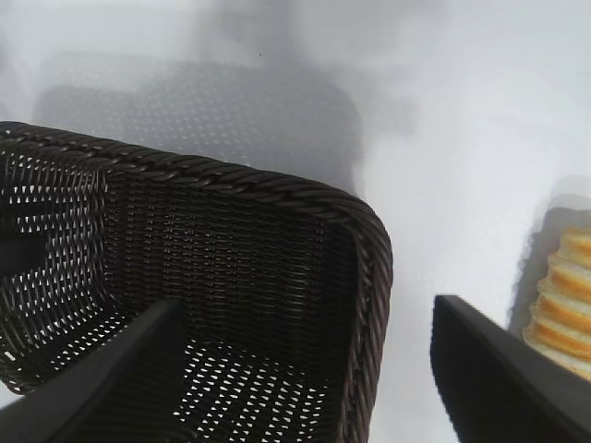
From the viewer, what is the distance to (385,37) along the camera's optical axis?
0.301 meters

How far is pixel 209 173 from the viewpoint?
0.839 ft

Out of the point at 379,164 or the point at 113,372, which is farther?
the point at 379,164

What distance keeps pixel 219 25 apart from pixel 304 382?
0.877ft

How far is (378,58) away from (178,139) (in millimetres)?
164

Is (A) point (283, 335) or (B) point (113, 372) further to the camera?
(A) point (283, 335)

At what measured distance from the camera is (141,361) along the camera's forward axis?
94 mm

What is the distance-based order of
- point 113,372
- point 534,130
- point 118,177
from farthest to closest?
point 118,177, point 534,130, point 113,372

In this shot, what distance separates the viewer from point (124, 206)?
0.395 meters

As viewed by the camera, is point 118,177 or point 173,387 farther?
point 118,177

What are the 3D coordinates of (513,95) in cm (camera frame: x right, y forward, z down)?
(12.7, 28.1, -6.8)

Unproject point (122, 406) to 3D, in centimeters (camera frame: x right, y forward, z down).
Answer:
(-3.1, 8.5, 3.5)

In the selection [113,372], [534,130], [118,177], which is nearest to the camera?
[113,372]

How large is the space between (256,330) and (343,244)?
0.324 feet

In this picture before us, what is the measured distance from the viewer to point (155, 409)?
0.101 m

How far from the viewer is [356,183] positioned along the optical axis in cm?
31.5

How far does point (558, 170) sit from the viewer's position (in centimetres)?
27.8

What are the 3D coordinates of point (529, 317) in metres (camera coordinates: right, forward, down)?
(0.139, 0.288, 0.064)

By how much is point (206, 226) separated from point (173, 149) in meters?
0.066

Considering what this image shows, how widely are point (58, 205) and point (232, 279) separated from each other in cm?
15.1

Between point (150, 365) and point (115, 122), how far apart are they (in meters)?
0.331

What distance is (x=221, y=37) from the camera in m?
0.347

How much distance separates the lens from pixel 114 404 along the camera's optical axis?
0.081 metres
